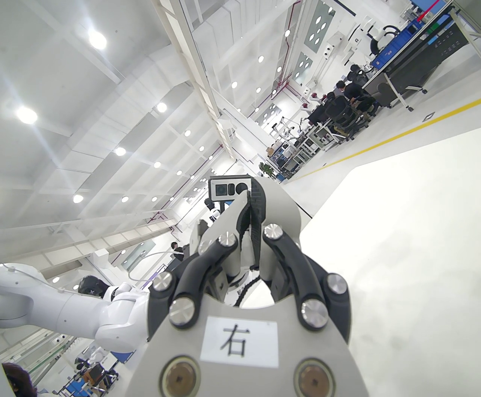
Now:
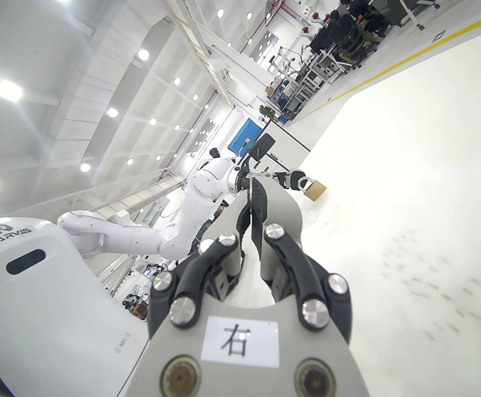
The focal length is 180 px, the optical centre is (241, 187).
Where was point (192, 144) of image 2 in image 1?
[191, 190]
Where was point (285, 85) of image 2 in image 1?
[285, 148]
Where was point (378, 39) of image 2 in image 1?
[369, 117]
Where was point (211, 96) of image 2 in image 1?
[216, 149]
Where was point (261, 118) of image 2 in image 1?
[260, 174]
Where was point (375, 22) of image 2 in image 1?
[367, 103]
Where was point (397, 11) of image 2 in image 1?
[387, 95]
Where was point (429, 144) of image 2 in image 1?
out of view
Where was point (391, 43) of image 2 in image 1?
[381, 121]
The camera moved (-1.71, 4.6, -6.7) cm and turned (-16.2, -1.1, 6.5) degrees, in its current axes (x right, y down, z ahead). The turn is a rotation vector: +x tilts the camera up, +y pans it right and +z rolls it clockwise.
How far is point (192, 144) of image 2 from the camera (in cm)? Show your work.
Match in image 1: (191, 190)
Lens distortion: small
Without the rotation = (191, 190) rotated by (16.2, 1.1, -6.5) degrees = (191, 144)
Parallax in x = 191 - 192 = -1 px, too small to triangulate
Depth ≈ 650.1 cm
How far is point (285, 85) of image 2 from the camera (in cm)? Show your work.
Match in image 1: (285, 148)
Lens distortion: small
Without the rotation = (285, 148) rotated by (16.2, 1.1, -6.5) degrees = (286, 83)
Parallax in y = 83 - 85 = -2 px, too small to triangulate
Depth ≈ 543.4 cm
